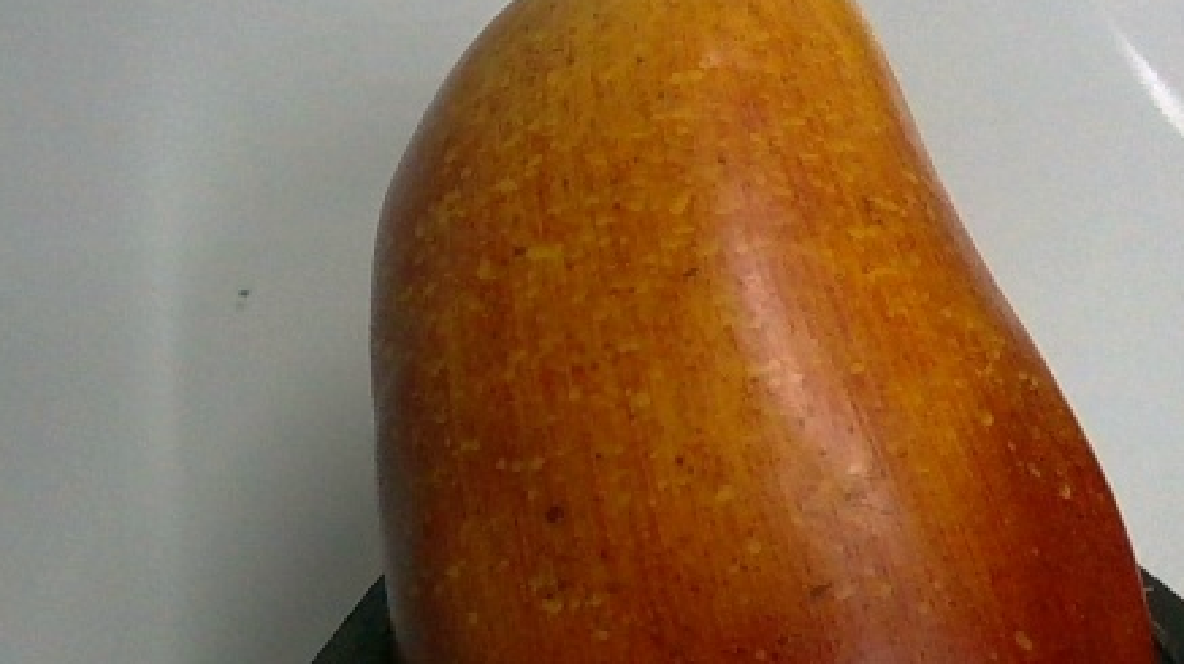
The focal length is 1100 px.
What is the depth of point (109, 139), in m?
0.163
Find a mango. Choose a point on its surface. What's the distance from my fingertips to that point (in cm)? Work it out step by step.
Where the fingertips would meet: pixel (750, 610), depth ≈ 10.0 cm
Mango: pixel (751, 502), depth ≈ 6.5 cm
Forward = object depth - fingertip depth = 6.5 - 10.0 = -3.5 cm
Right of the fingertips ≈ -0.3 cm
Down from the fingertips ≈ -1.4 cm
Straight-line distance = √(forward² + right² + down²) = √((-3.5)² + (-0.3)² + (-1.4)²) = 3.8 cm
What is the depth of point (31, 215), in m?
0.156
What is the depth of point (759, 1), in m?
0.084
